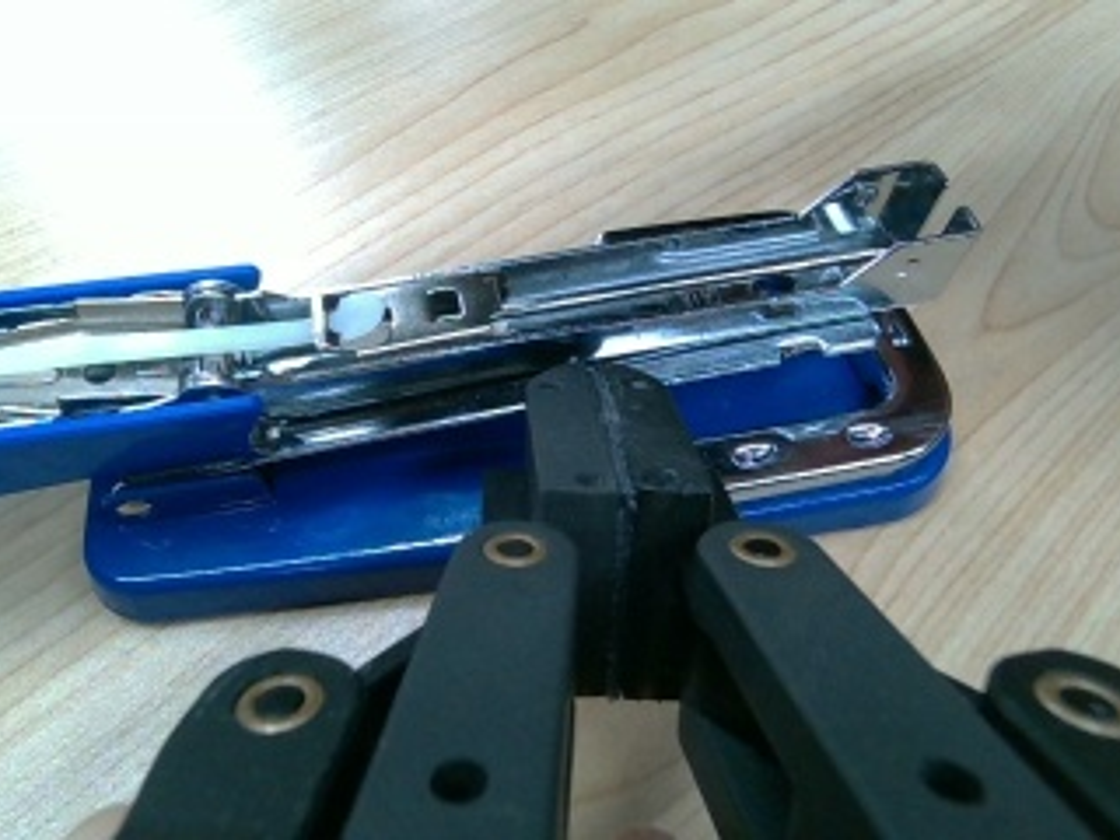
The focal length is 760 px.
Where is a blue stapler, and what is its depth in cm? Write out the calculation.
Pixel: (285, 428)
Opposite edges: (363, 287), (404, 588)
Span in pixels = √((404 − 363)² + (588 − 287)²) = 304 px
Physical span ≈ 4.2 cm
Distance from the camera = focal length × physical span ÷ span in pixels = 760 × 4.2 ÷ 304 = 10.5 cm
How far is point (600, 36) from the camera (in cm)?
19.7
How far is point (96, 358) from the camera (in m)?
0.094
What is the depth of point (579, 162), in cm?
16.7
